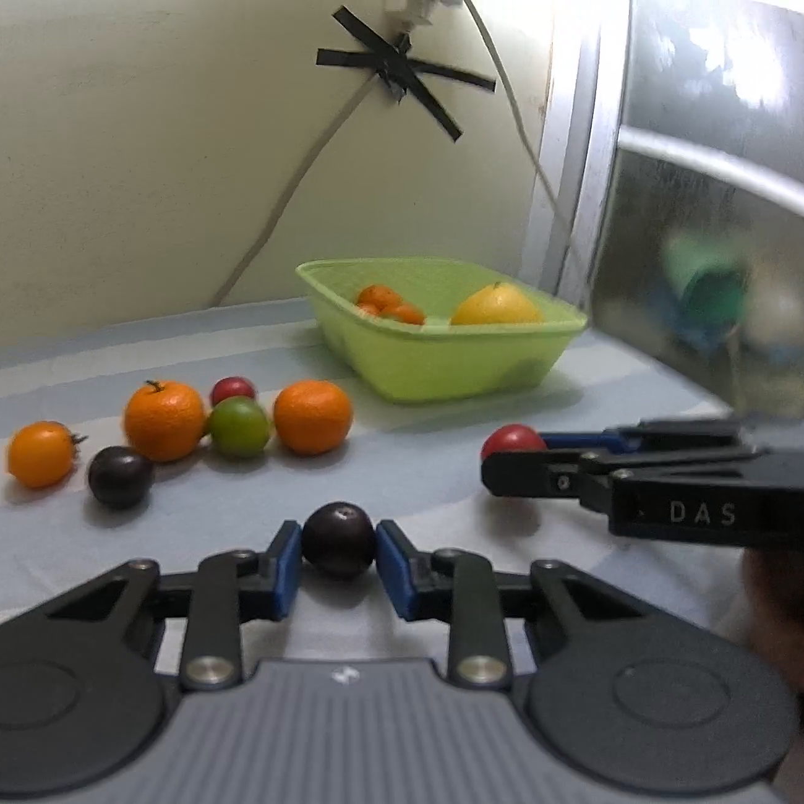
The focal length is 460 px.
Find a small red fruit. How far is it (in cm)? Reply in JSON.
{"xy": [514, 436], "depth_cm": 18.9}
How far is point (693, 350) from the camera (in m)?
0.467
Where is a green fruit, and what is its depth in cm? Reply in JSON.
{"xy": [239, 428], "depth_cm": 20.7}
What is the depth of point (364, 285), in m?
0.385
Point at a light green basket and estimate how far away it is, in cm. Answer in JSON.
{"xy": [431, 361], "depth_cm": 24.9}
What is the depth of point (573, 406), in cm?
29.4
